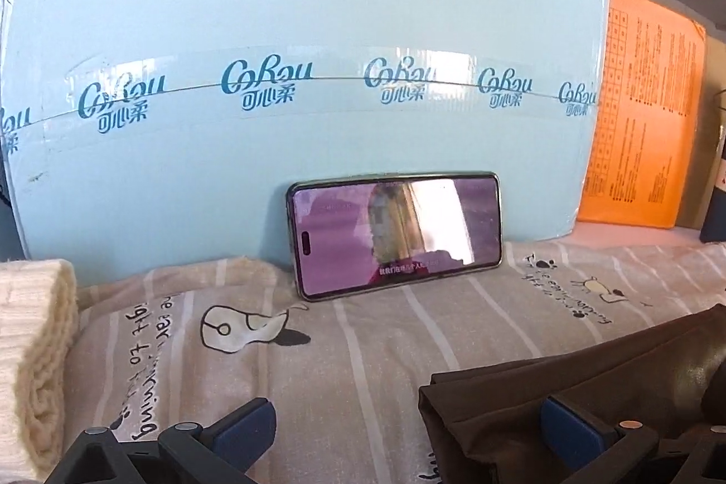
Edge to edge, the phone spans 7 centimetres.
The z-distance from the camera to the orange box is 36 centimetres.
